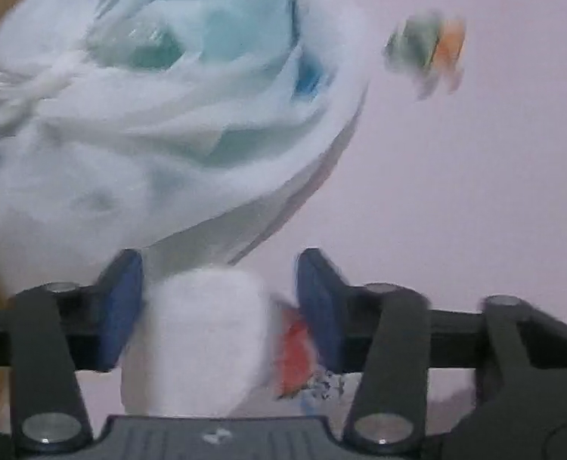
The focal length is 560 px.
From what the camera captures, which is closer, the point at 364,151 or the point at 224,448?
the point at 224,448

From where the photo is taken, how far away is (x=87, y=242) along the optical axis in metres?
0.231

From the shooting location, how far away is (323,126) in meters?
0.237

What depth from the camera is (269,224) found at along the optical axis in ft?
0.821

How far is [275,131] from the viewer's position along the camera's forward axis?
230 millimetres

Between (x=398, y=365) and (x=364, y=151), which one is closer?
(x=398, y=365)

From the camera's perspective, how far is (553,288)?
15.1 cm

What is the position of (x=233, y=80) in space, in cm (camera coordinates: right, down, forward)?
(-1.9, -5.9, 21.7)

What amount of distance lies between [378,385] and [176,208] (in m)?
0.161

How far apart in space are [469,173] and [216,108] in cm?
9.9

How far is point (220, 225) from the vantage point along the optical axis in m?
0.236

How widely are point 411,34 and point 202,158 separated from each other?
0.380 feet

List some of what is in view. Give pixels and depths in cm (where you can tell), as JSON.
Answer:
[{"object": "bag", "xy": [164, 107], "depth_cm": 21.2}, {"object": "packet", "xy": [209, 334]}]

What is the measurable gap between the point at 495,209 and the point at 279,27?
0.116 m

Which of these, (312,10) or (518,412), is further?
(312,10)

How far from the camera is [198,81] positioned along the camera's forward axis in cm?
21.3

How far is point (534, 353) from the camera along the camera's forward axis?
8.6 centimetres

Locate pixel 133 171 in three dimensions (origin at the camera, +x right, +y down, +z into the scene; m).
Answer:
(-0.059, -0.023, 0.218)
